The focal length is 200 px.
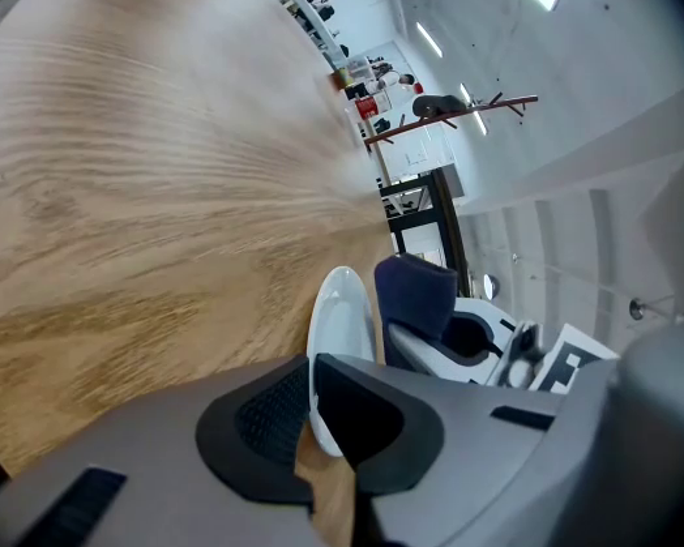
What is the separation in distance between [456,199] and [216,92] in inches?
210.00

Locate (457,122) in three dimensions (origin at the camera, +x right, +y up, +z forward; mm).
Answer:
(2850, 3466, 3668)

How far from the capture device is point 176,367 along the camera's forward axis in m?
0.052

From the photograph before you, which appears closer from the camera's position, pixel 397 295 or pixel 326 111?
pixel 397 295

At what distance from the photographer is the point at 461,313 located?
176 mm

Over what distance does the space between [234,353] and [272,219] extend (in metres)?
0.078

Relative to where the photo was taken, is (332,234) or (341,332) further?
(332,234)

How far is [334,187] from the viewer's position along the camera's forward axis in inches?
9.09

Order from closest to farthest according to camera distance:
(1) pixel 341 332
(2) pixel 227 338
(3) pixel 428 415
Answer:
(3) pixel 428 415 → (2) pixel 227 338 → (1) pixel 341 332

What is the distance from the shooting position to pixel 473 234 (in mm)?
4673

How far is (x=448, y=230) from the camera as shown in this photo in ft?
2.416

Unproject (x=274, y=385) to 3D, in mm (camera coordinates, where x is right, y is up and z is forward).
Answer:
(-27, -48, 74)

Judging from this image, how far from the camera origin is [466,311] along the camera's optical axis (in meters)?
0.176

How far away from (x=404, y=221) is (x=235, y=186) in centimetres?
80.8

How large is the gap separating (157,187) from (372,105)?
1.905ft

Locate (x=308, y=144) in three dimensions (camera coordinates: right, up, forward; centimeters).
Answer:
(-3.2, 13.7, 18.2)

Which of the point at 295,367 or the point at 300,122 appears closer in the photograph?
the point at 295,367

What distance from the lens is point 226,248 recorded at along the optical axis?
8.0 cm

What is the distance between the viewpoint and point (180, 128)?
0.056 m

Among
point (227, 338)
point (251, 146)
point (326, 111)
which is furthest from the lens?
point (326, 111)

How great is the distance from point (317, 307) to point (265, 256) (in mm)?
51

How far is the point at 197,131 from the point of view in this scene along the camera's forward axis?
6.5cm

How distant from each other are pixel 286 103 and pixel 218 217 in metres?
0.159
